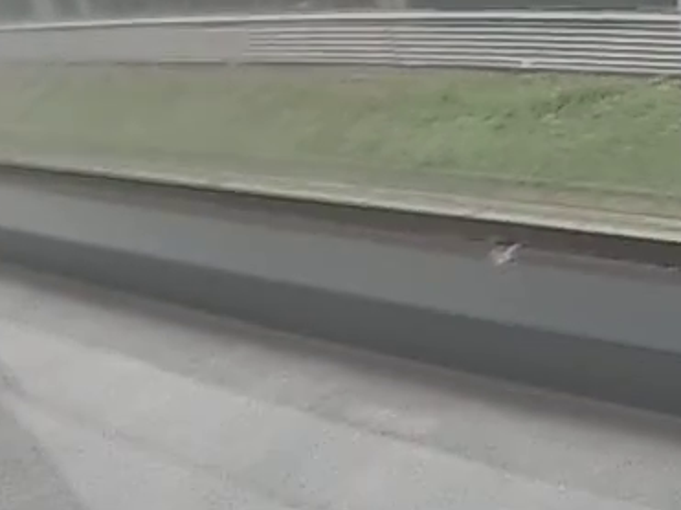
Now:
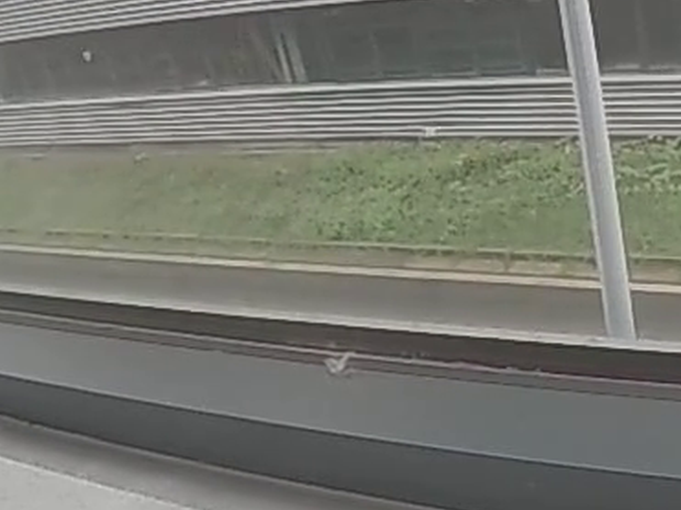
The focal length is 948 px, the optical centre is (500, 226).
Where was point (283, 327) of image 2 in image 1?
[448, 218]
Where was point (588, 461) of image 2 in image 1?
out of view
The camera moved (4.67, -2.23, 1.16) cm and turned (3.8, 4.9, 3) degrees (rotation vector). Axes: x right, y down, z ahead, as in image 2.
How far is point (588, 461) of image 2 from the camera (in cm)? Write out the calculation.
Same point in image 1: out of view, so can't triangulate
Estimated depth ≈ 38.9 cm
